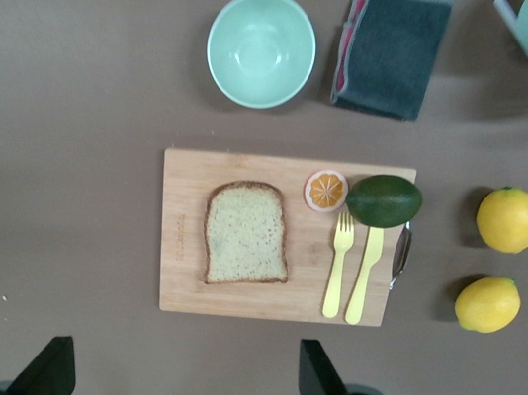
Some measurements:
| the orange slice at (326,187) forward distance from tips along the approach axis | 34 cm |
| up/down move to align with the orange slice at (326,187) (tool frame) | Up 5 cm |
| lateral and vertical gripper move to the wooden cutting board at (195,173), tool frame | Left 1 cm, up 7 cm |
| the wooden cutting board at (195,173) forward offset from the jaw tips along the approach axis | 35 cm |
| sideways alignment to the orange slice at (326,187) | Right 16 cm |
